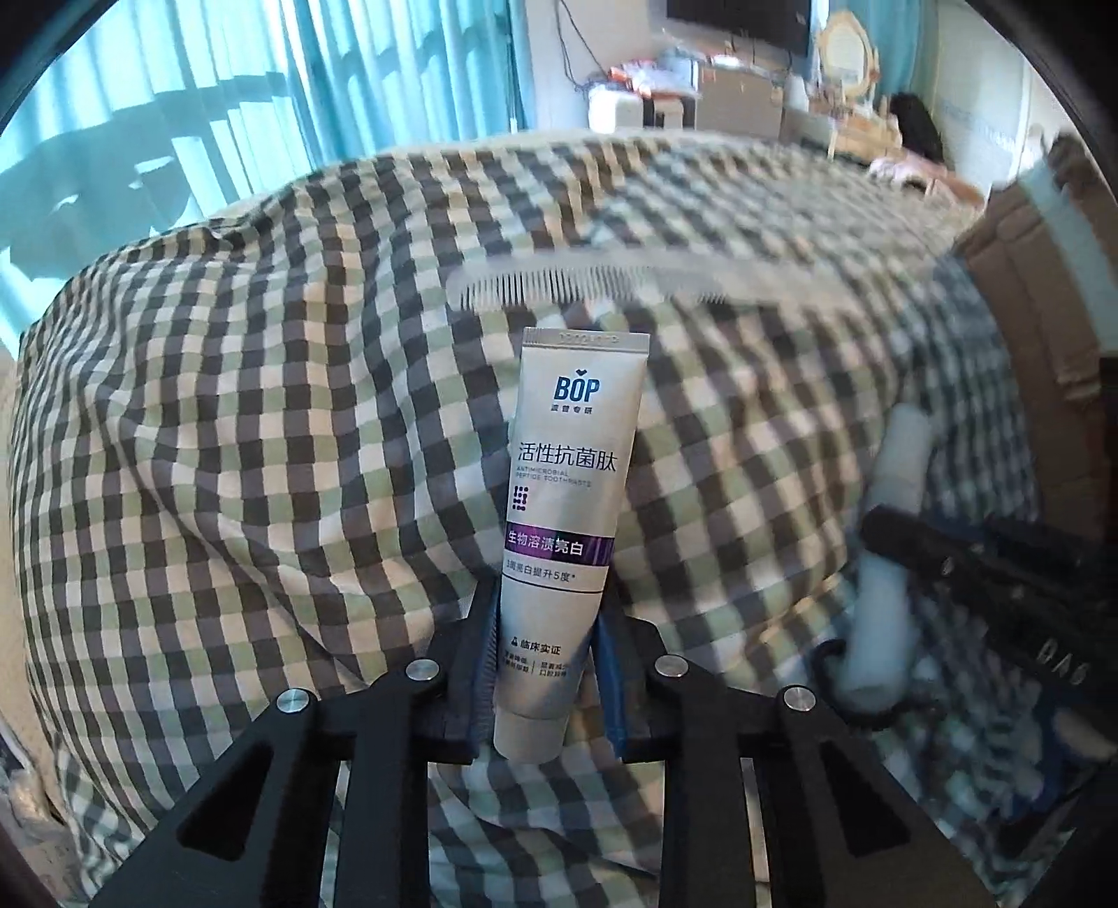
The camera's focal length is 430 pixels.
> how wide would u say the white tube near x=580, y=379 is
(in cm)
2.4 centimeters
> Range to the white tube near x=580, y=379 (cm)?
9.0 centimeters
